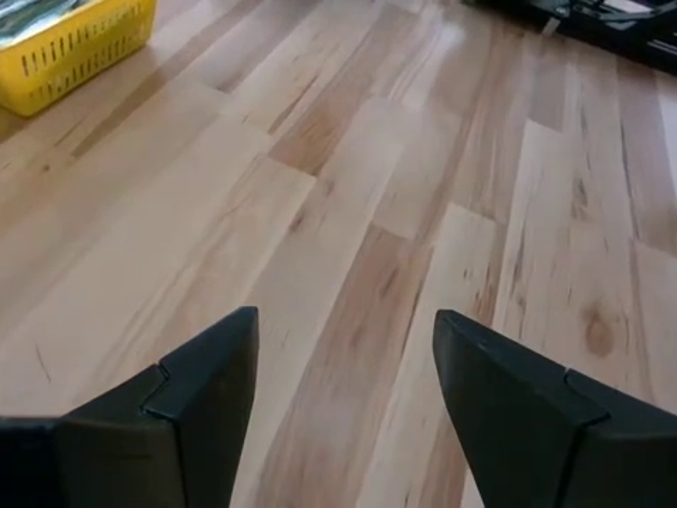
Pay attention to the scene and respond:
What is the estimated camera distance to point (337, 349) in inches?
9.24

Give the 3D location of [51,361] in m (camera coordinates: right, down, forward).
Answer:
(-0.129, 0.048, 0.195)

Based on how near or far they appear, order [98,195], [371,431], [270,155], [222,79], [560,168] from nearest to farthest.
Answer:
1. [371,431]
2. [98,195]
3. [270,155]
4. [222,79]
5. [560,168]

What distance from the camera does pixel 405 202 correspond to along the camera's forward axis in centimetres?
31.2

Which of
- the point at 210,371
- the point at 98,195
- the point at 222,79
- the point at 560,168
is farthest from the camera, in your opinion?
the point at 560,168

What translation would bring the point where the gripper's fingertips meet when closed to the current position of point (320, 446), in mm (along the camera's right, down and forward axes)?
(-11, 66, 94)

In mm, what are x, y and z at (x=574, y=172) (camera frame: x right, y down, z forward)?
(189, -65, 379)

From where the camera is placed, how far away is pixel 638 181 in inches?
15.45

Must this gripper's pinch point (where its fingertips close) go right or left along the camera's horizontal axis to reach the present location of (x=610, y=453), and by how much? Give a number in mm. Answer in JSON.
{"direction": "right", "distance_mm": 30}

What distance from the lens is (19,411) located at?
0.180 meters

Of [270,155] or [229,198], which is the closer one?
[229,198]

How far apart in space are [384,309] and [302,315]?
47mm

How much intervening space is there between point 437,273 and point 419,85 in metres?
0.201

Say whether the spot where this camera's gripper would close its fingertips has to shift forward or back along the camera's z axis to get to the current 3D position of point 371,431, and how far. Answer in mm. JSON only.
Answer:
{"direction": "forward", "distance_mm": 104}

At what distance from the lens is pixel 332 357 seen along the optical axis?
231 millimetres

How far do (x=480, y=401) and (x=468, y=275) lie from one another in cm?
20.8

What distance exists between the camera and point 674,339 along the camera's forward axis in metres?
0.295

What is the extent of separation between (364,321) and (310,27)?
304 mm

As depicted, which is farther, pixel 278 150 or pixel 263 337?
pixel 278 150

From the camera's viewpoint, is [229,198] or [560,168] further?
[560,168]

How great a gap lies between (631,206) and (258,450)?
33.7 cm

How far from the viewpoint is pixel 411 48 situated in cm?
44.0

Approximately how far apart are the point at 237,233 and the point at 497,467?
20.9cm

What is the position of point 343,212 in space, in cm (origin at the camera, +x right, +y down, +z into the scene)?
(0.3, -2.7, 29.3)

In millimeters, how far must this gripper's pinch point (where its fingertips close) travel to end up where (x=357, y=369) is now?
127

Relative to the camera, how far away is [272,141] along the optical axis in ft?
1.043

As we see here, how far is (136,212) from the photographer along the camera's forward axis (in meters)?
0.255
